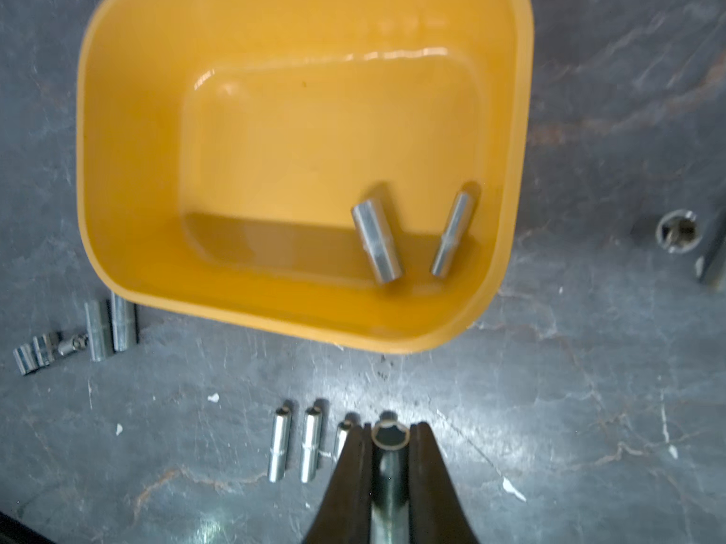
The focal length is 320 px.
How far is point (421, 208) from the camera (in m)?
0.192
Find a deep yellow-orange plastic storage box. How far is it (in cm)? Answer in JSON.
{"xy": [276, 100], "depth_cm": 21.5}
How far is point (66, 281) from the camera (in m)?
0.297
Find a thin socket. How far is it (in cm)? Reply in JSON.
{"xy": [371, 222], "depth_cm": 18.4}
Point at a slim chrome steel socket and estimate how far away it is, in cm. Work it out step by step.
Pixel: (282, 415)
Edge pixels: (275, 481), (284, 406)
Size in pixels = √((284 - 275)² + (481 - 406)²) = 76 px
Physical size ≈ 5.1 cm
Depth = focal length × physical size / size in pixels = 320 × 5.1 / 76 = 21.5 cm
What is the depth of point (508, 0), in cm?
11.8
